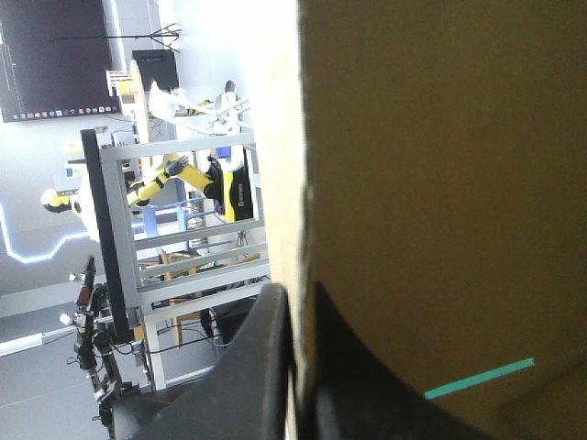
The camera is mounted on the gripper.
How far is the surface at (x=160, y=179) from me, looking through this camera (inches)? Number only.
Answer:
188.5
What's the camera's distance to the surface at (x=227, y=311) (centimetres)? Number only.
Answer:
248.3
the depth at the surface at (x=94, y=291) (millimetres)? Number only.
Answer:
2460
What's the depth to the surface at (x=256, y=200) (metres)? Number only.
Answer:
3.207
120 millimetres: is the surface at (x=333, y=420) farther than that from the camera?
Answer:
No
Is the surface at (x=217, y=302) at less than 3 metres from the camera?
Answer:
Yes
